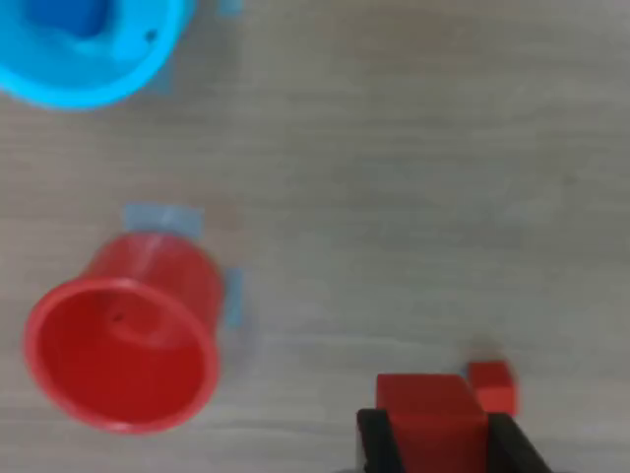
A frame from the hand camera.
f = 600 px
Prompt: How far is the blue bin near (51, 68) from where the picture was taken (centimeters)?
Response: 26.0 cm

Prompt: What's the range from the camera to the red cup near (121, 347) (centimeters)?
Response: 35.7 cm

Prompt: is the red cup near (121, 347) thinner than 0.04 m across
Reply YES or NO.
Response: NO

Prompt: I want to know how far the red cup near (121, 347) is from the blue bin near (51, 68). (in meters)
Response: 0.168 m

